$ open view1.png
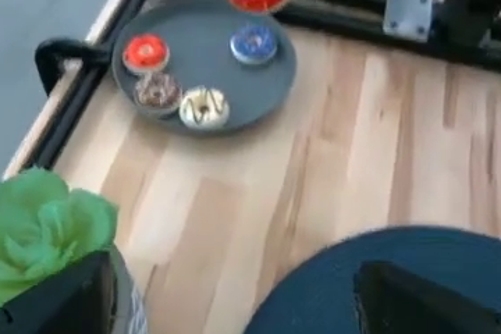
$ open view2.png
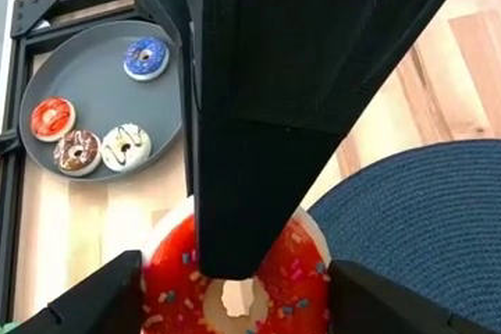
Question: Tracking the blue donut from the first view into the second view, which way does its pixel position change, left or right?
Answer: left

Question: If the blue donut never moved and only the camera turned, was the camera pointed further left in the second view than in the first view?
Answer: no

